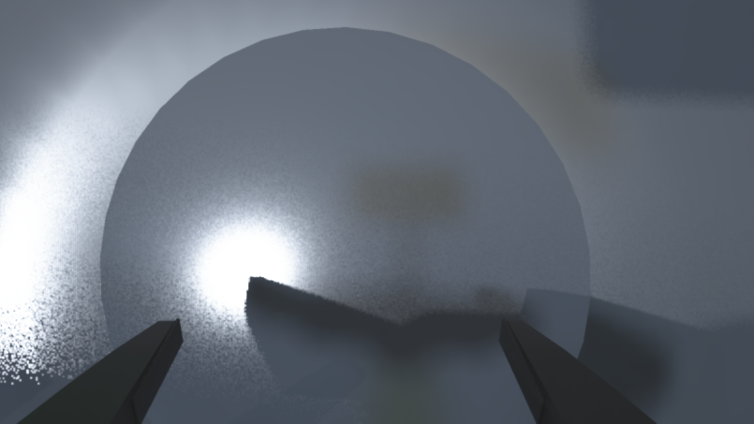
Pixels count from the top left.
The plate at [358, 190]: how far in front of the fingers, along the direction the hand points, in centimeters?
3.4 centimeters
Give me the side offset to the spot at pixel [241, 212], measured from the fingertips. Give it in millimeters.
Left: 32 millimeters
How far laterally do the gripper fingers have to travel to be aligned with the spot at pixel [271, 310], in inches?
Left: 0.9 inches
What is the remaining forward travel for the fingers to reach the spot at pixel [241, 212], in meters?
0.036 meters
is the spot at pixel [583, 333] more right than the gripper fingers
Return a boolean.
True
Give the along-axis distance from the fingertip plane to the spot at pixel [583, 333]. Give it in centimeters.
1.2 centimeters
